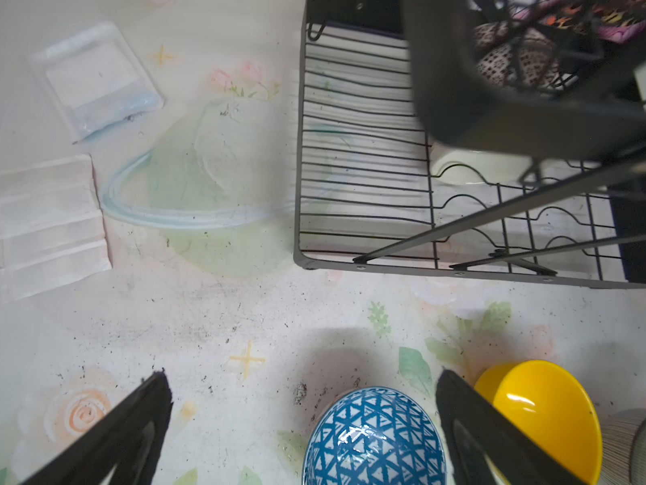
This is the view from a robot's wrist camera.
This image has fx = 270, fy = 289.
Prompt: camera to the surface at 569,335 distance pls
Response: 34.9 centimeters

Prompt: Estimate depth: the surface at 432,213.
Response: 33.0 centimeters

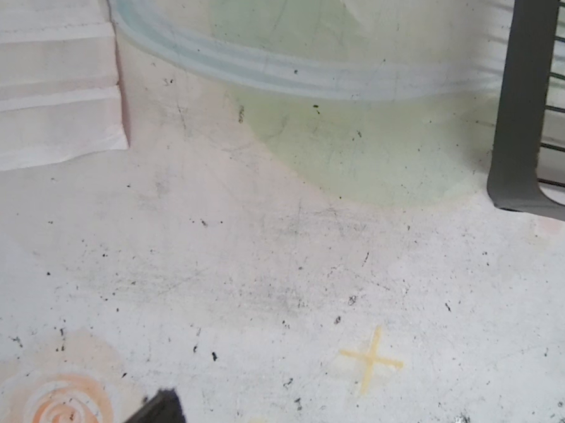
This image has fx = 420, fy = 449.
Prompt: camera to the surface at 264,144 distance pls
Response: 22.0 centimeters

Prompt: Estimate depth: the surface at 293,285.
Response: 22.0 centimeters

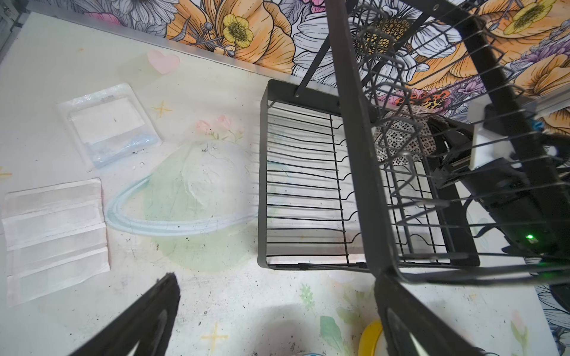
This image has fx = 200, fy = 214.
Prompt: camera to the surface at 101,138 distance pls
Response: 28.3 centimeters

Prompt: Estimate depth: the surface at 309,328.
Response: 29.9 centimeters

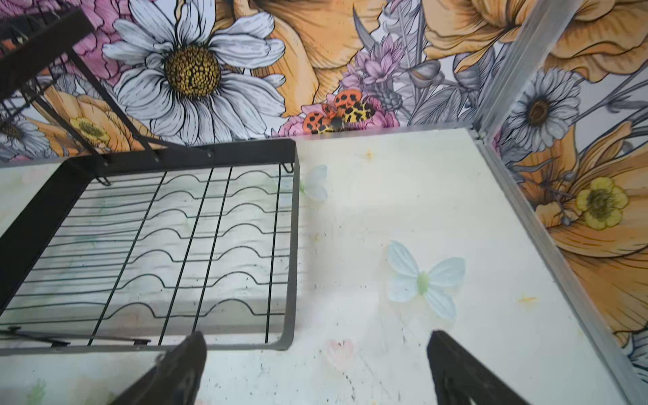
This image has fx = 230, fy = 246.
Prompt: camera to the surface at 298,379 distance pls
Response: 25.9 centimeters

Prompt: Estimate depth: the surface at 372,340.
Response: 27.4 centimeters

